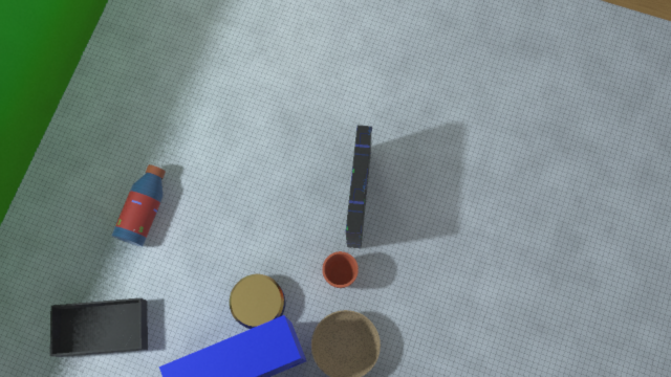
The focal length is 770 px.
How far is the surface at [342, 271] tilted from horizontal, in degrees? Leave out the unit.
1
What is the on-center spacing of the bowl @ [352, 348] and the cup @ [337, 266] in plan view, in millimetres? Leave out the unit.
112
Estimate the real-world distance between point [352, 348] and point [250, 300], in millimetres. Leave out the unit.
175
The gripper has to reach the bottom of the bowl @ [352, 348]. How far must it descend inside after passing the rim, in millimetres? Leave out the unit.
27
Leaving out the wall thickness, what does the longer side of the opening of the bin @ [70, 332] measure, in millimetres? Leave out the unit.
134
